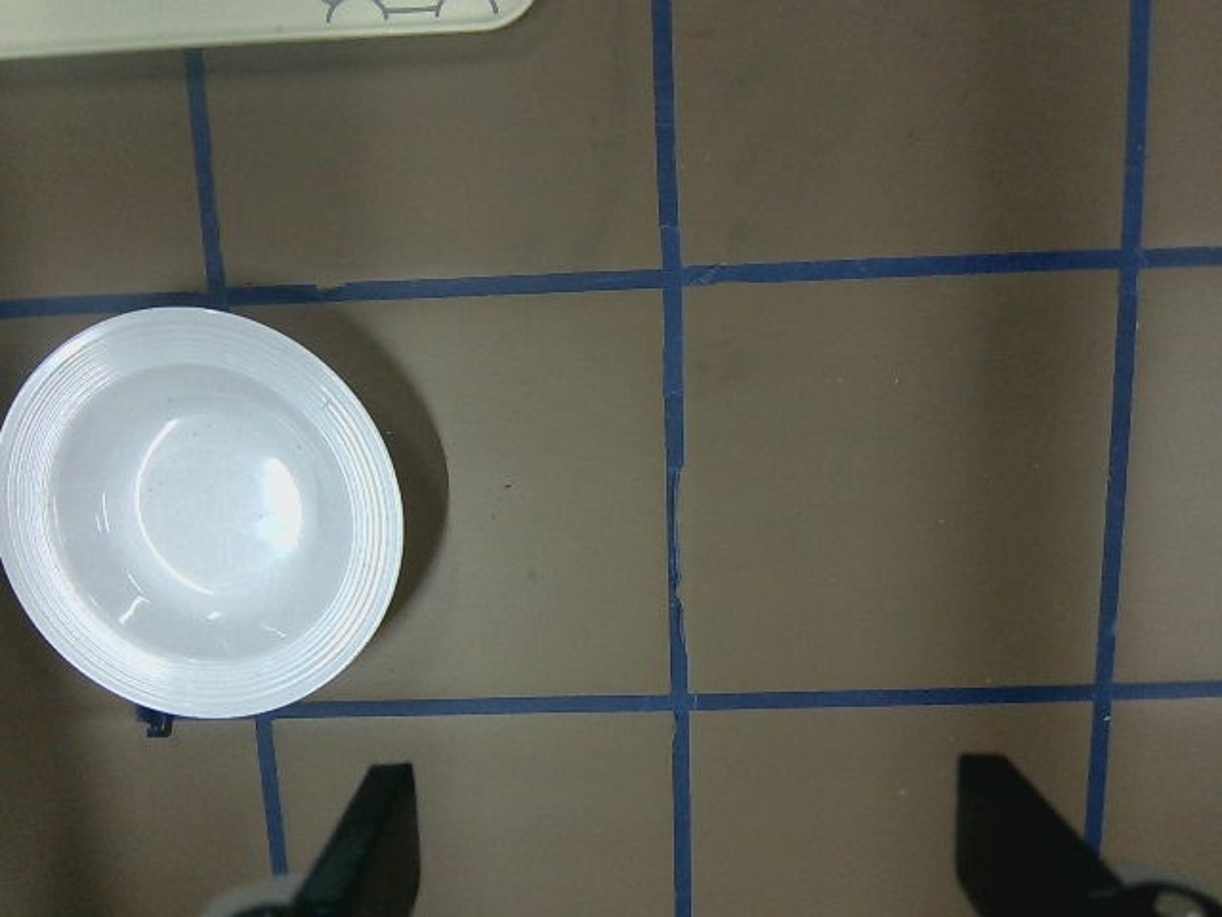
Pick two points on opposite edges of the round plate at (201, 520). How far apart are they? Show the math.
Physical span ≈ 22.0 cm
Edge pixels: (201, 310), (201, 715)
Apparent span = 715 − 310 = 405 px
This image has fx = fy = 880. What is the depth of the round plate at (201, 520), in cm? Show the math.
Distance from the camera = focal length × physical span ÷ apparent span = 880 × 22.0 ÷ 405 = 47.8 cm
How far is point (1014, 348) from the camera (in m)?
0.468
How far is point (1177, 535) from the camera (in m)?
0.481
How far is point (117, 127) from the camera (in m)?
0.464
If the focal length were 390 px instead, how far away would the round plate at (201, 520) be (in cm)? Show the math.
Distance from the camera = focal length × physical span ÷ apparent span = 390 × 22.0 ÷ 405 = 21.2 cm
